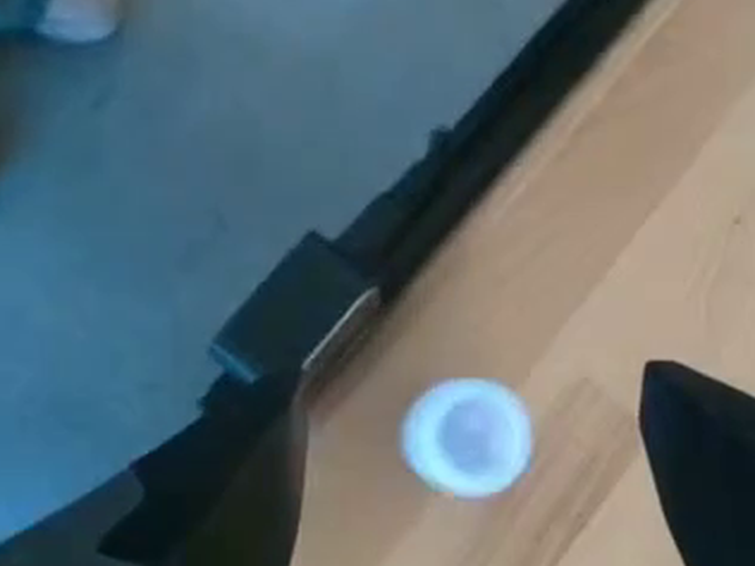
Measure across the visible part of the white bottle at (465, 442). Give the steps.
Actual size ~ 3.1 cm
Edges: (465, 378), (465, 497)
Size in pixels = 497 - 378 = 119 px
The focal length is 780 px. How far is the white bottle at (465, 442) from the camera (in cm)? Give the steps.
Distance from the camera = focal length * actual size / size in pixels = 780 * 3.1 / 119 = 20.3 cm
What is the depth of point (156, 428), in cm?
103.2
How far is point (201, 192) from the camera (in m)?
1.094
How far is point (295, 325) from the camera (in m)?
0.214
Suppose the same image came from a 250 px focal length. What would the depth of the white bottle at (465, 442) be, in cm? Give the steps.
Distance from the camera = focal length * actual size / size in pixels = 250 * 3.1 / 119 = 6.5 cm
